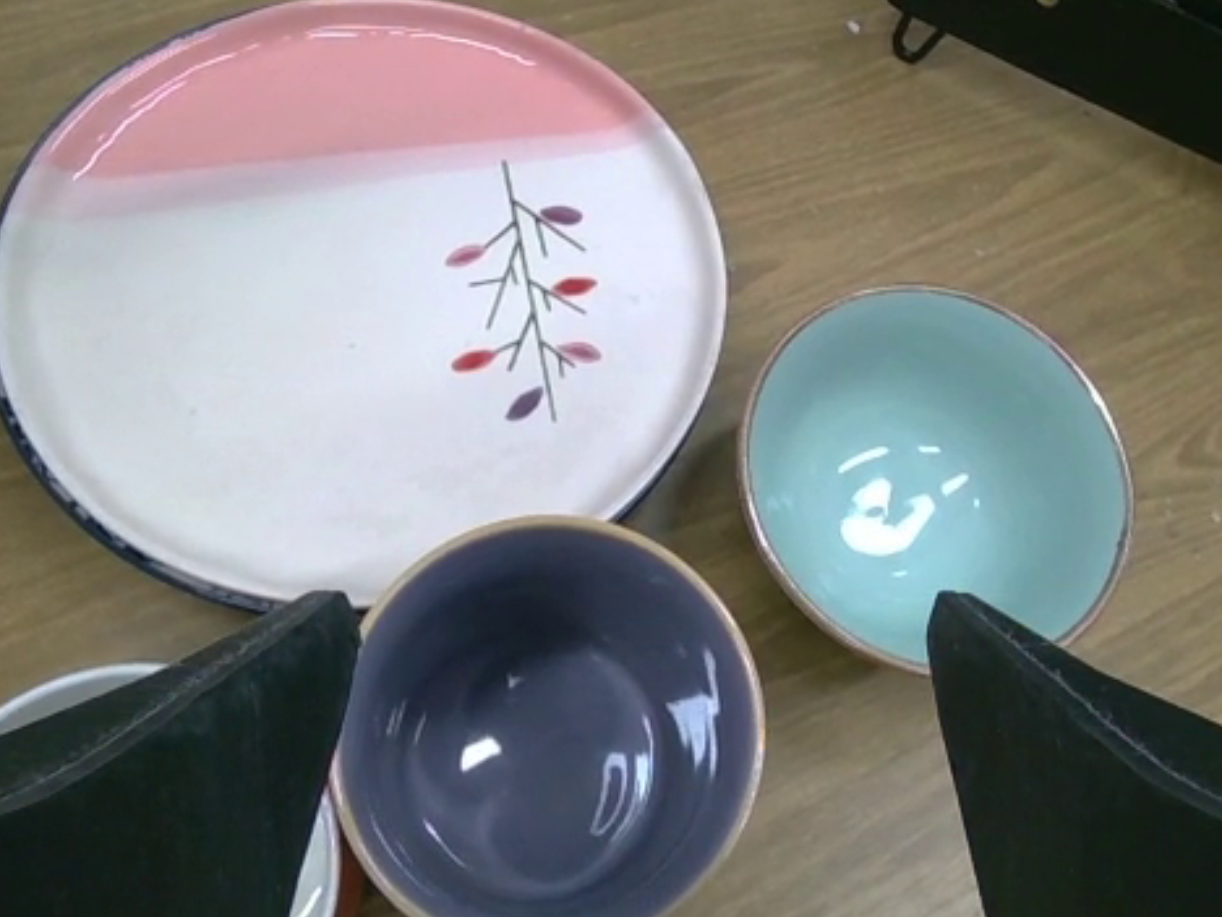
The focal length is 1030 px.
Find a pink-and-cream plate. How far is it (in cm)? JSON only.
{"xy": [353, 283], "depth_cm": 30.5}
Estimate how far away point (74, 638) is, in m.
0.297
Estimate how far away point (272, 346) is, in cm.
29.3
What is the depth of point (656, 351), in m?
0.310
